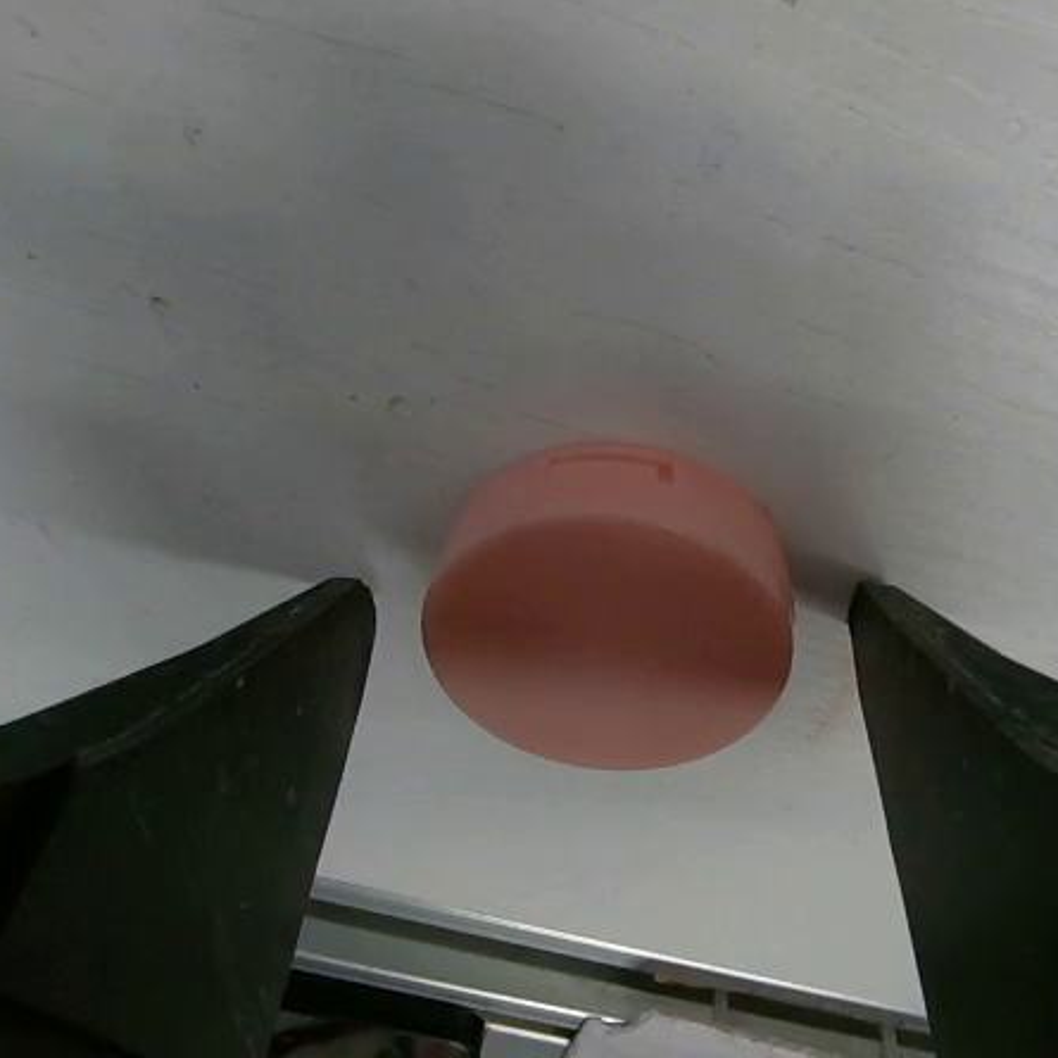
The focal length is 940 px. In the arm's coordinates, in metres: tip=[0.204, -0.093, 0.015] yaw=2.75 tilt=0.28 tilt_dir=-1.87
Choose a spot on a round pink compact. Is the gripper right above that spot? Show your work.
Round pink compact: pixel (607, 612)
Spot straight below the gripper: (607, 601)
Error right in the image ≈ 0.001 m
Error up in the image ≈ 0.010 m
Image right, in the arm's axes = (cos(yaw), sin(yaw)) = (cos(2.75), sin(2.75)) = (-0.924, 0.382)
Image up, in the arm's axes = (-sin(yaw), cos(yaw)) = (-0.382, -0.924)
Move = error right × image right + error up × image up = 0.001 × (-0.924, 0.382) + 0.010 × (-0.382, -0.924) = (-0.005, -0.009) m
Target = tip + move = (0.204, -0.093) + (-0.005, -0.009) = (0.199, -0.102) m
Distance to move = √((-0.005)² + (-0.009)²) = 0.010 m
Lined up (within 0.02 m)? 0.010 < 0.02, so yes
